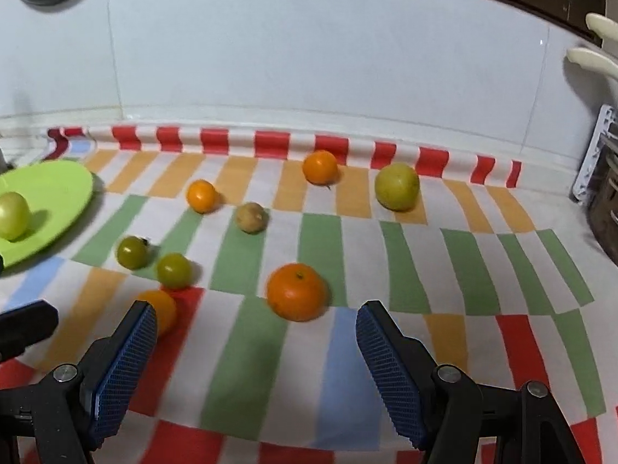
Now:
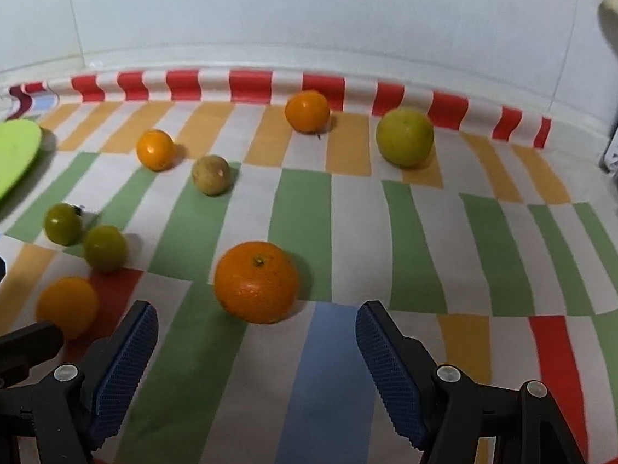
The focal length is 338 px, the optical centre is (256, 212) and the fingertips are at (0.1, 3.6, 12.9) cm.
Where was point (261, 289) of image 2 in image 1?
[302, 295]
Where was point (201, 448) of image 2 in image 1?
[265, 409]
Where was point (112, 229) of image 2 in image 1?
[180, 256]
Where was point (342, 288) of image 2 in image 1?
[354, 297]
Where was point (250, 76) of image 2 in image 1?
[272, 137]
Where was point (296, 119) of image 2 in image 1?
[312, 175]
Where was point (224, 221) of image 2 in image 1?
[263, 252]
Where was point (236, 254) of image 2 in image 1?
[282, 272]
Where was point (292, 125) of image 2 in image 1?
[307, 179]
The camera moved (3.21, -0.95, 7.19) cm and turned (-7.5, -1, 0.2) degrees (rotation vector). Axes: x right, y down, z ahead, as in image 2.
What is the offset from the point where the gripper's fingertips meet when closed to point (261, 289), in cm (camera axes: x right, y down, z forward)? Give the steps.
Match in image 1: (302, 295)
Lens distortion: small
Without the rotation = (302, 295) rotated by (7.5, 1, -0.2) degrees = (307, 249)
Shift in x = 307 - 261 = 46 px
Pixels from centre = 307 - 256 = 51 px
Depth = (focal length * move right - pixels from centre * move ahead) / shift = (338 * 3.21 - 51 * 7.19) / 46 = (1084.98 - 366.69) / 46 = 718.29 / 46 = 15.6 cm
Right of the camera = (x - centre x) * depth / focal length = (261 - 256) * 15.6 / 338 = 0.2 cm
Down from the camera = (y - centre y) * depth / focal length = (289 - 212) * 15.6 / 338 = 3.6 cm
From the fingertips = (right, down, depth) - fingertips = (0.2, 3.6, 15.6) - (0.1, 3.6, 12.9) = (0.1, 0.0, 2.7) cm
Is that point where the fingertips would close? no
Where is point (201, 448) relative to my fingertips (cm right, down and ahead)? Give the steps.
Match in image 1: (265, 409)
Lens distortion: too large to triangulate
Depth: about 12.0 cm
Right of the camera: about -2.4 cm
Down from the camera: about 10.3 cm
From the fingertips = (right, down, depth) - fingertips = (-2.4, 10.3, 12.0) - (0.1, 3.6, 12.9) = (-2.5, 6.7, -0.9) cm
Is that point where the fingertips would close? no
